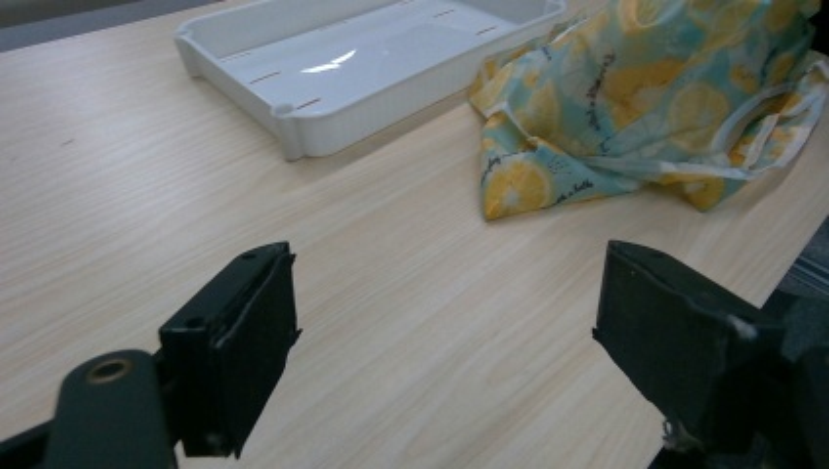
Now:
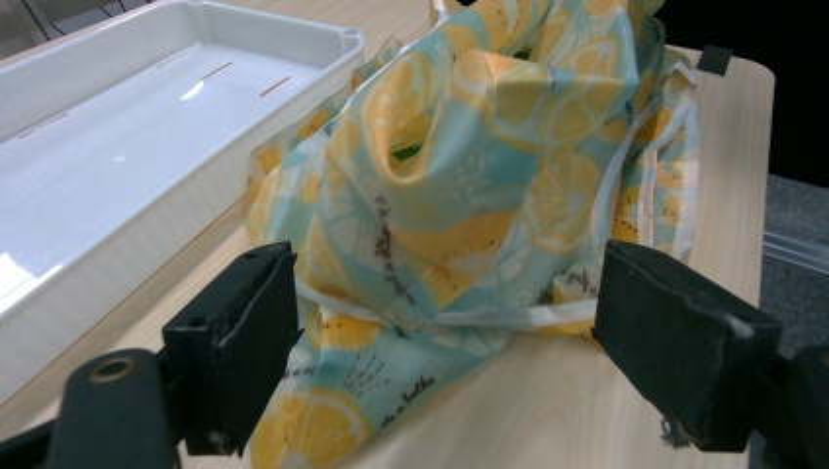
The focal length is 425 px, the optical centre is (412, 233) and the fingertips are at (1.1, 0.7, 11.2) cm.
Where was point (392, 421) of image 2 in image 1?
[563, 199]
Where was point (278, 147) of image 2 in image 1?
[496, 62]
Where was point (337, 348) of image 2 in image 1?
[547, 146]
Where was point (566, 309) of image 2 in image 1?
[685, 166]
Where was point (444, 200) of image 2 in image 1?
[655, 43]
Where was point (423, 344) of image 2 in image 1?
[589, 167]
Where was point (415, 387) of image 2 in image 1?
[582, 184]
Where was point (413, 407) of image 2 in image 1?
[577, 197]
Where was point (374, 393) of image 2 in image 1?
[561, 176]
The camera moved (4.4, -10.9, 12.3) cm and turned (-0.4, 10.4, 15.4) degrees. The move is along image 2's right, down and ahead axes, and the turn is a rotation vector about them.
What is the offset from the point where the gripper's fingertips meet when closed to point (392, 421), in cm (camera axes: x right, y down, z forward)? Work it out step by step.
In image 1: (563, 199)
Lens distortion: small
Corrected for the turn = (563, 199) rotated by (0.4, -10.4, -15.4) degrees = (468, 170)
Disparity in y = 170 − 421 = -251 px
Pixels from centre = 170 − 233 = -63 px
Depth = (focal length × move down − pixels from centre × move ahead) ÷ disparity = (425 × (-10.9) − (-63) × 12.3) ÷ (-251) = (-4632.5 − (-774.9)) ÷ (-251) = -3857.6 ÷ (-251) = 15.4 cm
Right of the camera = (x − centre x) × depth ÷ focal length = (392 − 412) × 15.4 ÷ 425 = -0.7 cm
Down from the camera = (y − centre y) × depth ÷ focal length = (421 − 233) × 15.4 ÷ 425 = 6.8 cm
From the fingertips = (right, down, depth) − fingertips = (-0.7, 6.8, 15.4) − (1.1, 0.7, 11.2) = (-1.8, 6.1, 4.2) cm
Between the fingers? no
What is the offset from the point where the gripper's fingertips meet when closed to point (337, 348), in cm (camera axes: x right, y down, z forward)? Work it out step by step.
In image 1: (547, 146)
Lens distortion: small
Corrected for the turn = (547, 146) rotated by (0.4, -10.4, -15.4) degrees = (440, 124)
Disparity in y = 124 − 348 = -224 px
Pixels from centre = 124 − 233 = -109 px
Depth = (focal length × move down − pixels from centre × move ahead) ÷ disparity = (425 × (-10.9) − (-109) × 12.3) ÷ (-224) = (-4632.5 − (-1340.7)) ÷ (-224) = -3291.8 ÷ (-224) = 14.7 cm
Right of the camera = (x − centre x) × depth ÷ focal length = (337 − 412) × 14.7 ÷ 425 = -2.6 cm
Down from the camera = (y − centre y) × depth ÷ focal length = (348 − 233) × 14.7 ÷ 425 = 4.0 cm
From the fingertips = (right, down, depth) − fingertips = (-2.6, 4.0, 14.7) − (1.1, 0.7, 11.2) = (-3.7, 3.3, 3.5) cm
Between the fingers? no
